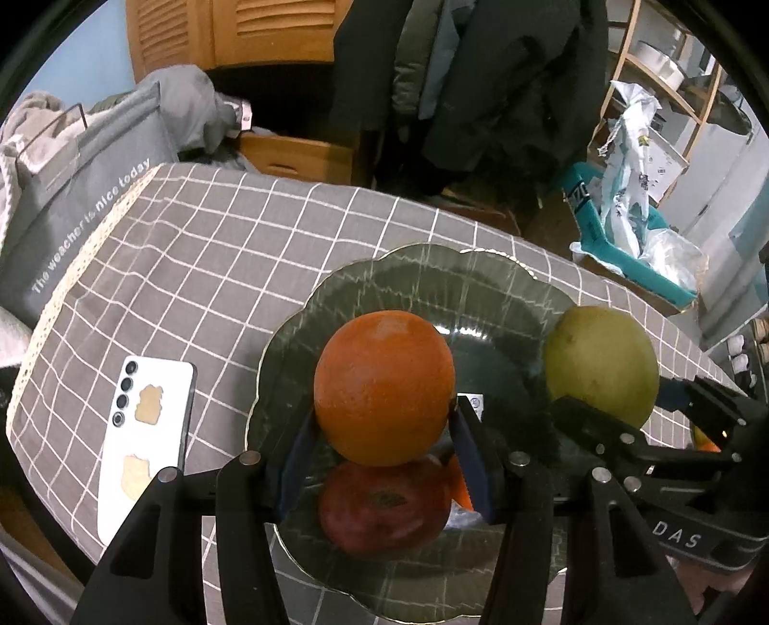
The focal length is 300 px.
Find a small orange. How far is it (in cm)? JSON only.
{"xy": [457, 489], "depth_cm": 14.3}
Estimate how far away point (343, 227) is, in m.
0.252
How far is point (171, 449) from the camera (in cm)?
14.8
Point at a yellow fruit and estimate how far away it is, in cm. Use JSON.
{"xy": [599, 352], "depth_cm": 10.9}
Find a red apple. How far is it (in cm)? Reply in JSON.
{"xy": [372, 511], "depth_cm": 11.3}
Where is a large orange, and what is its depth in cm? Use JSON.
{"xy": [385, 369], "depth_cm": 9.2}
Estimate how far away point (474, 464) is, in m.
0.076
